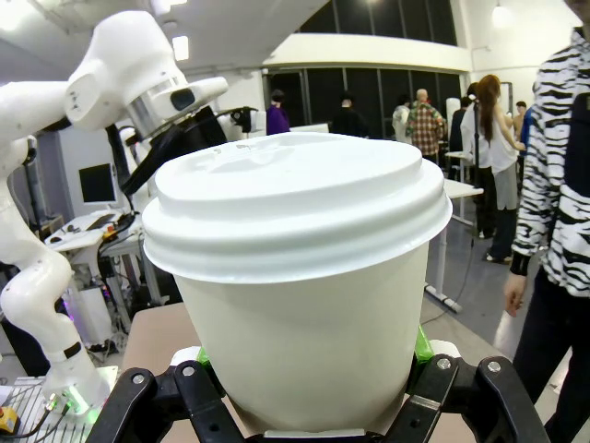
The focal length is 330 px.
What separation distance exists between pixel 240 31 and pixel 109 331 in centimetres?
380.7

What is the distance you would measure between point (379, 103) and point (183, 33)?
165.96 inches

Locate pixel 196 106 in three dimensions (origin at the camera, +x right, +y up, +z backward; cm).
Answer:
(-12.7, 15.0, -38.3)

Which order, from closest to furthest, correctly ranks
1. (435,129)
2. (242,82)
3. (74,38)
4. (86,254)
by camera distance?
1. (86,254)
2. (74,38)
3. (435,129)
4. (242,82)

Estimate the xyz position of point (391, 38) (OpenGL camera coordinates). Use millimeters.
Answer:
(1859, 3836, -5874)

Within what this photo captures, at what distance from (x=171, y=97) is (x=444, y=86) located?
24.753ft

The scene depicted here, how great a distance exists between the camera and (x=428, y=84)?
20.970ft

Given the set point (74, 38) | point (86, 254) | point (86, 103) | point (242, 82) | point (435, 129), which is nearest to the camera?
point (86, 103)

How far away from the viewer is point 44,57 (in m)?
2.587

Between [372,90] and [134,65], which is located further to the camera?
[372,90]

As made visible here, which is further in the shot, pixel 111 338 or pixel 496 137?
pixel 496 137

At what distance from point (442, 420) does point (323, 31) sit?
21.795 ft

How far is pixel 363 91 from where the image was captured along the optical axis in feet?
20.592

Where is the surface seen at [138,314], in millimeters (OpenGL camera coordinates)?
(-477, -256, -895)

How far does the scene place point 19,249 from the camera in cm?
55.9

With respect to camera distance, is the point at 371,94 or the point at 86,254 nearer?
the point at 86,254

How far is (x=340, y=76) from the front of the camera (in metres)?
6.137

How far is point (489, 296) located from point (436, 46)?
591.9 cm

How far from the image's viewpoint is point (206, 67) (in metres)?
5.532

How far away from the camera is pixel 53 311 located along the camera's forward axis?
0.618 meters

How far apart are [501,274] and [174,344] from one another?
2776 mm

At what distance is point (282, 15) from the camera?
344.8 centimetres

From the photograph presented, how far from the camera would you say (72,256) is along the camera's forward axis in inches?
79.87
